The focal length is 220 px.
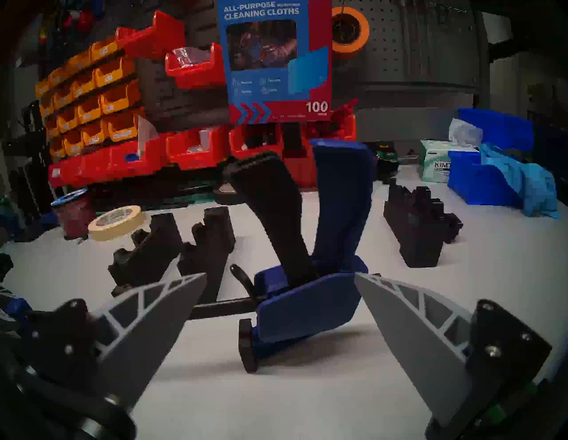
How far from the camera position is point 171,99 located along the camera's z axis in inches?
21.58

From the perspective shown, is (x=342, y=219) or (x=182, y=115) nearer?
(x=342, y=219)

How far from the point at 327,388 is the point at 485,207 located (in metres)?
0.41

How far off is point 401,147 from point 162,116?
0.74m

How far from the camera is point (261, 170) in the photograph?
9.2 cm

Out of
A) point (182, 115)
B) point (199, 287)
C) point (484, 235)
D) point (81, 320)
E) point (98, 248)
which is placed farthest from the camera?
point (182, 115)

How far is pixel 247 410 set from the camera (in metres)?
0.13

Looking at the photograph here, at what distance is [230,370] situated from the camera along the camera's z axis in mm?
161

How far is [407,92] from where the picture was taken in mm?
506

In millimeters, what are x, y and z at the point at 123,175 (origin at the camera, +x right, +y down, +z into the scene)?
(-369, -101, 472)

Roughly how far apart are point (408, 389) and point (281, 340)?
101 millimetres

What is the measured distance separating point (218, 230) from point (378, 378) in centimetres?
23.1

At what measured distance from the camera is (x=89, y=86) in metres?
0.46

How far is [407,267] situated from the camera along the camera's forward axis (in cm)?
24.0

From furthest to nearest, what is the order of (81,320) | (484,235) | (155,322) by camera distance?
(484,235) > (155,322) > (81,320)

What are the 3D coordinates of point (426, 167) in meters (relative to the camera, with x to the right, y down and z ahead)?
(0.328, -0.113, 0.449)

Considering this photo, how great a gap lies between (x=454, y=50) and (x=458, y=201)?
424 millimetres

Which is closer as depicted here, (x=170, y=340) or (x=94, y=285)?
(x=170, y=340)

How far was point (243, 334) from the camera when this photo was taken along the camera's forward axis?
0.488ft

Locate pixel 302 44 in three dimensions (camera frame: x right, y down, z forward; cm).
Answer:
(3.6, -27.6, 30.9)

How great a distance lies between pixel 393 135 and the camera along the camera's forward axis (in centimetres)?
52.9

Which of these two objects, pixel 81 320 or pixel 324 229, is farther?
pixel 324 229

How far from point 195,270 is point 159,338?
0.15 meters
